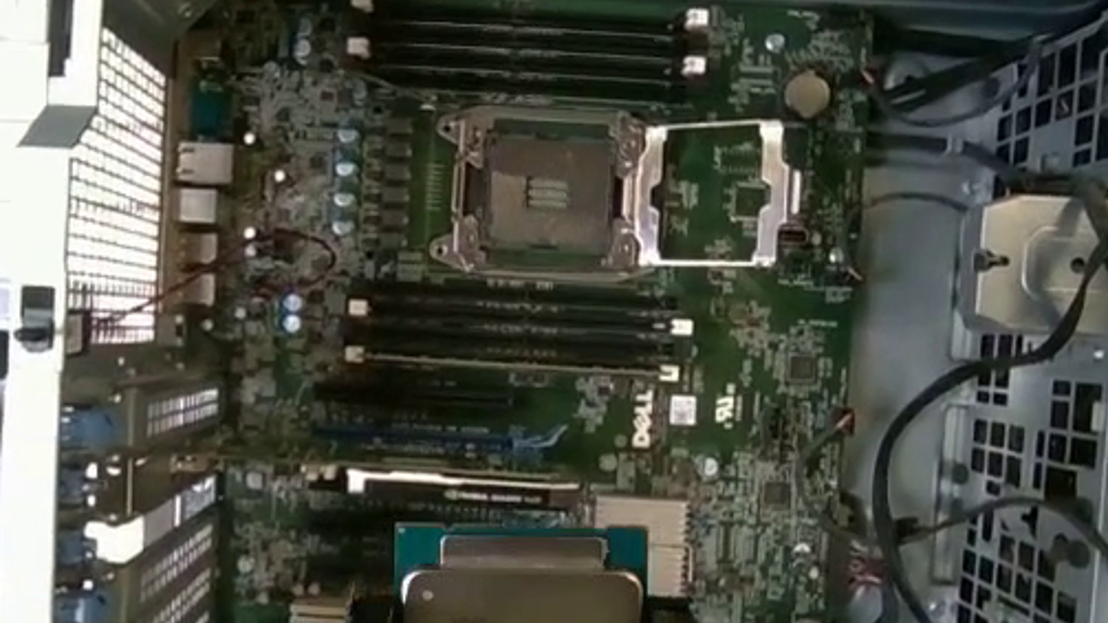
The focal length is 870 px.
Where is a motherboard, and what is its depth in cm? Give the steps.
Position in the image: (531, 241)
Opposite edges: (194, 330), (849, 330)
Span in pixels = 849 − 194 = 655 px
Physical span ≈ 29.9 cm
Distance = focal length × physical span ÷ span in pixels = 870 × 29.9 ÷ 655 = 39.7 cm
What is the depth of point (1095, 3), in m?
0.372
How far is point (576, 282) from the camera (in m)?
0.399
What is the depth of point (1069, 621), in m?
0.334
